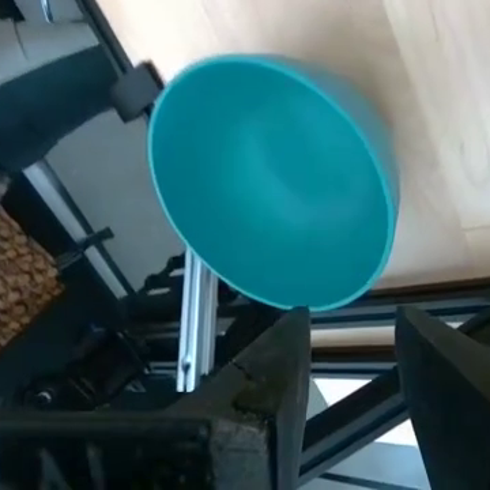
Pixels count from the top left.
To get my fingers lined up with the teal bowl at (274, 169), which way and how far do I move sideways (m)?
Around 0.034 meters left.
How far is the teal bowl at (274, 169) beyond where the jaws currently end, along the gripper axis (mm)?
The teal bowl at (274, 169) is 200 millimeters ahead.
